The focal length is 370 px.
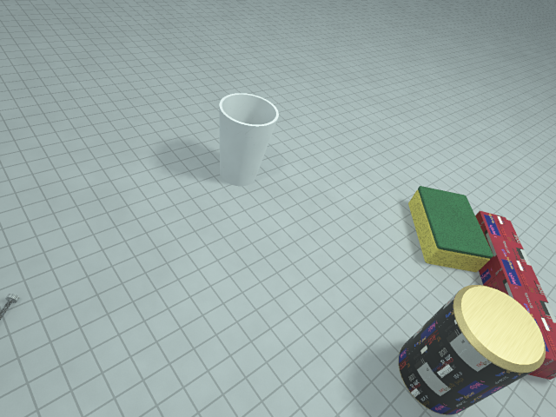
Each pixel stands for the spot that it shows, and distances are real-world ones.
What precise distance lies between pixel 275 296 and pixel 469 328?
0.185 metres

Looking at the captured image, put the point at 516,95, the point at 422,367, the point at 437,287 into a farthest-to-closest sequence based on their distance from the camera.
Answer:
the point at 516,95 > the point at 437,287 > the point at 422,367

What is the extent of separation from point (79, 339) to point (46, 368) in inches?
1.21

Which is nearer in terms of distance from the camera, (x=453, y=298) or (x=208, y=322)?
(x=453, y=298)

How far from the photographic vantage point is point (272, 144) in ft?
1.913

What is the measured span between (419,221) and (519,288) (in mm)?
138

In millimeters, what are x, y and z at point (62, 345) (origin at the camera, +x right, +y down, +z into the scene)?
(-184, 116, 314)

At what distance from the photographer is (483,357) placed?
0.890 ft

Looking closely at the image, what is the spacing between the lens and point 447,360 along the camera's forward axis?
0.978ft

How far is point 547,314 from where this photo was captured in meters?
0.403

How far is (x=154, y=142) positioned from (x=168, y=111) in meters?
0.086

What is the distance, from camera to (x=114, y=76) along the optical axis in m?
0.623

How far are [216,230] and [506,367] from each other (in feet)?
1.004

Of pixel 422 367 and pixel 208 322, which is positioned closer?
pixel 422 367

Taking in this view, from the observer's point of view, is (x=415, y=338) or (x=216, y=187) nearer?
(x=415, y=338)

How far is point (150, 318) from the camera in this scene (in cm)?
34.6

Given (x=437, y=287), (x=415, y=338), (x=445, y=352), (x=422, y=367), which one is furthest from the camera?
(x=437, y=287)

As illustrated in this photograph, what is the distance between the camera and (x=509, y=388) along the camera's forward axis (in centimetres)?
37.4

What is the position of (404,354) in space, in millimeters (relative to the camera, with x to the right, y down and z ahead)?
(122, 141, 356)

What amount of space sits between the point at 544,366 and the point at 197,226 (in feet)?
1.295

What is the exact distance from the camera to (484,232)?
0.490 m

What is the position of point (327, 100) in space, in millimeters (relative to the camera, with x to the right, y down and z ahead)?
(98, -213, 728)

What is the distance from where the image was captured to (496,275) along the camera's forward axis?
1.464 feet
